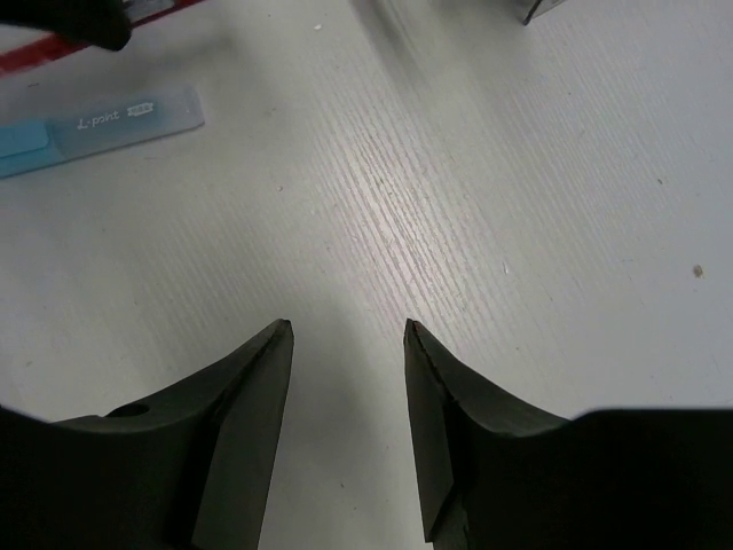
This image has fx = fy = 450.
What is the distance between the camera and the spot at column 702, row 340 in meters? 0.252 m
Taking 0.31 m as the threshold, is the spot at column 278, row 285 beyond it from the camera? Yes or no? no
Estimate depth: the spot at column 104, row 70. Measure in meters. 0.233 m
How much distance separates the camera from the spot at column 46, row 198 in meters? 0.231 m
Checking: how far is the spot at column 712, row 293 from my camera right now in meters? 0.252 m
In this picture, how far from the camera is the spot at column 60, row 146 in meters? 0.222 m
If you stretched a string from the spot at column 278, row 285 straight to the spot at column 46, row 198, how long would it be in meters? 0.129 m
